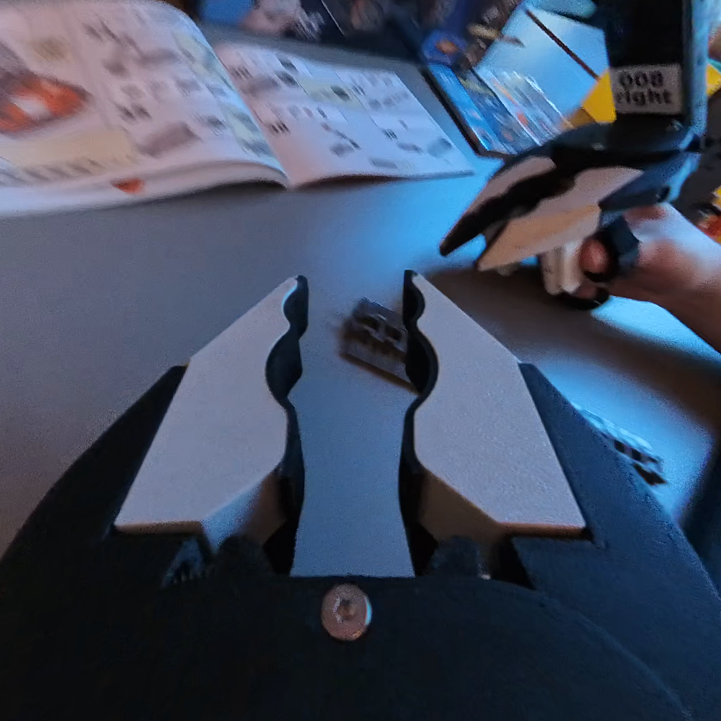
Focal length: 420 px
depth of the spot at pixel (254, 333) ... 0.10 meters
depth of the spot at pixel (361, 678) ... 0.05 meters
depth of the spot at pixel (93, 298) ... 0.16 meters
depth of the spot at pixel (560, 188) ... 0.25 meters
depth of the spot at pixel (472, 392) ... 0.09 meters
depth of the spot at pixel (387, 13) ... 0.33 meters
